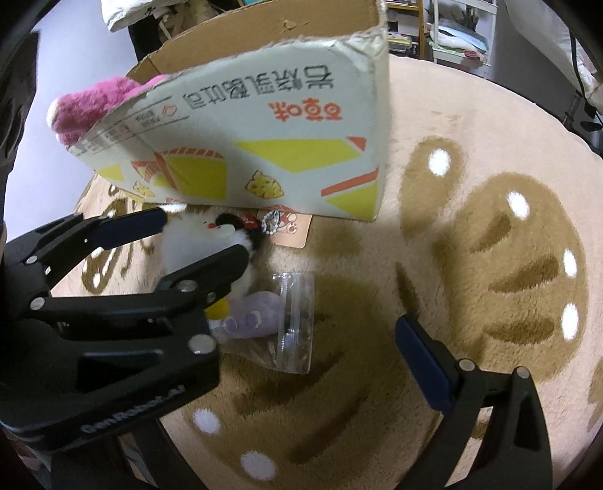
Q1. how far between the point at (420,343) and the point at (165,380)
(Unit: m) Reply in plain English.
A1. About 0.090 meters, straight-line.

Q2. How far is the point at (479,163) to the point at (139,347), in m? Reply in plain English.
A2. About 0.222 meters.

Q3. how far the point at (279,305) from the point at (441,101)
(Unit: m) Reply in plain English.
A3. roughly 0.240 meters

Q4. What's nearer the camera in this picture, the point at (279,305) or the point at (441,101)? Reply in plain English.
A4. The point at (279,305) is closer.

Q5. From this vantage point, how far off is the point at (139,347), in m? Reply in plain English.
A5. Somewhere near 0.048 meters.

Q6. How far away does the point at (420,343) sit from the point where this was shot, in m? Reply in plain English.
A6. The depth is 0.080 meters.

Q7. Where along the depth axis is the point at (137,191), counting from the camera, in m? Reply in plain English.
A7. Approximately 0.173 meters.

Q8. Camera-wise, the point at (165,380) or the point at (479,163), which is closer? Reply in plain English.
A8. It looks like the point at (165,380) is nearer.

